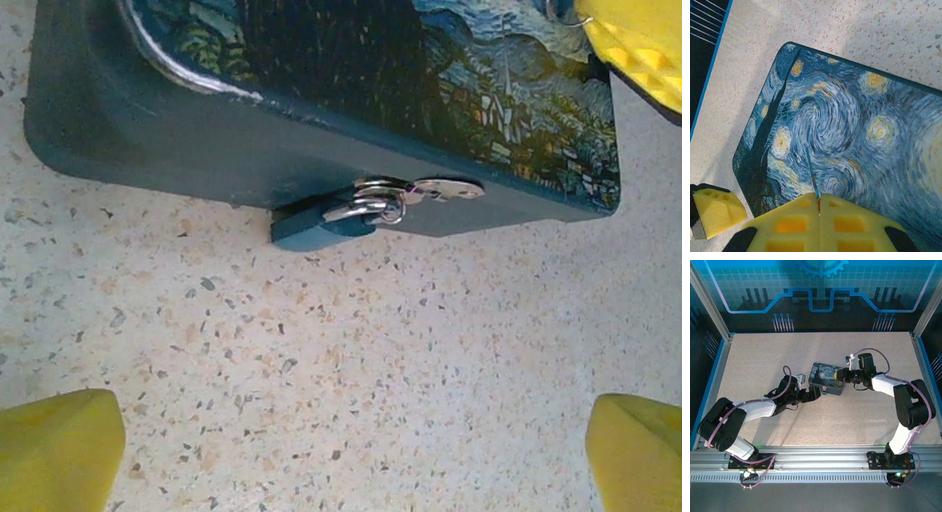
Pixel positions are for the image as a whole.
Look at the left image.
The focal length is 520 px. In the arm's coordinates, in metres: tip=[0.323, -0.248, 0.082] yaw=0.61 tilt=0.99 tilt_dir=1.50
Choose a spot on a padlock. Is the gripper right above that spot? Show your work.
Padlock: pixel (317, 226)
Where the gripper would land: (177, 396)
Offset right in the image ≈ 0.027 m
Offset up in the image ≈ 0.049 m
Image right, in the arm's axes = (cos(yaw), sin(yaw)) = (cos(0.61), sin(0.61)) = (0.820, 0.573)
Image up, in the arm's axes = (-sin(yaw), cos(yaw)) = (-0.573, 0.820)
Move = offset right · image right + offset up · image up = 0.027 · (0.820, 0.573) + 0.049 · (-0.573, 0.820) = (-0.006, 0.056) m
New position = tip + move = (0.323, -0.248) + (-0.006, 0.056) = (0.317, -0.192) m
Length of the move = √((-0.006)² + 0.056²) = 0.056 m
Lined up (within 0.02 m)? 0.056 ≥ 0.02, so no
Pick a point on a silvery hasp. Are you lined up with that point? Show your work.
Silvery hasp: pixel (438, 187)
Where the gripper would land: (177, 396)
Offset right in the image ≈ 0.034 m
Offset up in the image ≈ 0.053 m
Image right, in the arm's axes = (cos(yaw), sin(yaw)) = (cos(0.61), sin(0.61)) = (0.820, 0.573)
Image up, in the arm's axes = (-sin(yaw), cos(yaw)) = (-0.573, 0.820)
Move = offset right · image right + offset up · image up = 0.034 · (0.820, 0.573) + 0.053 · (-0.573, 0.820) = (-0.002, 0.063) m
New position = tip + move = (0.323, -0.248) + (-0.002, 0.063) = (0.321, -0.185) m
Length of the move = √((-0.002)² + 0.063²) = 0.063 m
Lined up (within 0.02 m)? 0.063 ≥ 0.02, so no
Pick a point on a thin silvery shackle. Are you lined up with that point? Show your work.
Thin silvery shackle: pixel (370, 207)
Where the gripper would land: (177, 396)
Offset right in the image ≈ 0.032 m
Offset up in the image ≈ 0.051 m
Image right, in the arm's axes = (cos(yaw), sin(yaw)) = (cos(0.61), sin(0.61)) = (0.820, 0.573)
Image up, in the arm's axes = (-sin(yaw), cos(yaw)) = (-0.573, 0.820)
Move = offset right · image right + offset up · image up = 0.032 · (0.820, 0.573) + 0.051 · (-0.573, 0.820) = (-0.003, 0.060) m
New position = tip + move = (0.323, -0.248) + (-0.003, 0.060) = (0.320, -0.188) m
Length of the move = √((-0.003)² + 0.060²) = 0.060 m
Lined up (within 0.02 m)? 0.060 ≥ 0.02, so no
